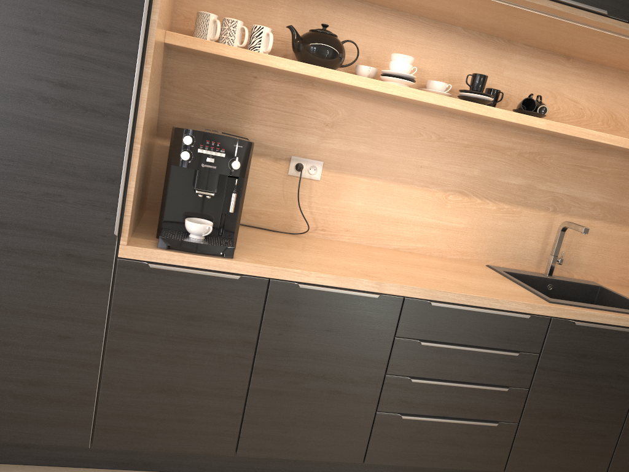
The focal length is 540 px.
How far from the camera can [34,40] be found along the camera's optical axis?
61.2 inches

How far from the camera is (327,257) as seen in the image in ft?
7.04

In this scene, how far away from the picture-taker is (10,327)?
1.73 meters

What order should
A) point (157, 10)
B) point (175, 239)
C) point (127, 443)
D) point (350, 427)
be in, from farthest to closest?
point (350, 427)
point (127, 443)
point (175, 239)
point (157, 10)

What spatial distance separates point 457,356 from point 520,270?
81cm

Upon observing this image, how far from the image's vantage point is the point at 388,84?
83.5 inches

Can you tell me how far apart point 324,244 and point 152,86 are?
3.21ft

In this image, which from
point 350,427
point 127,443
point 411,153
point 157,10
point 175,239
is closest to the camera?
point 157,10

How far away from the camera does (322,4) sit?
88.5 inches

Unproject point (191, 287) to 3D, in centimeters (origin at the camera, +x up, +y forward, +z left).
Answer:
(-17, 181, 41)

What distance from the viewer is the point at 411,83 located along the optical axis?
2.17 metres

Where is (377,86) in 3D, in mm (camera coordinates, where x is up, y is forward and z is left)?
(578, 2114, -244)

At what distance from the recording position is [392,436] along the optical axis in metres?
2.11

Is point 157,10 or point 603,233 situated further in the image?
point 603,233

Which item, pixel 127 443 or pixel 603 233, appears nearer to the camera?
pixel 127 443

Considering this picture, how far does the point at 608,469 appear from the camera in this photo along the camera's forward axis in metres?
2.37

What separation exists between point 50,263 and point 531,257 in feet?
7.09

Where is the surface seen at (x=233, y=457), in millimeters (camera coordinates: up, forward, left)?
(-834, 2052, 307)

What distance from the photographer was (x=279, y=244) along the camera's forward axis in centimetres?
220

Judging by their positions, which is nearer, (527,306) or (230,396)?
(230,396)

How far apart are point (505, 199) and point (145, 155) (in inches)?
65.9

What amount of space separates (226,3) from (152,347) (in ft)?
4.47

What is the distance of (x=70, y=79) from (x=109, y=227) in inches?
17.8
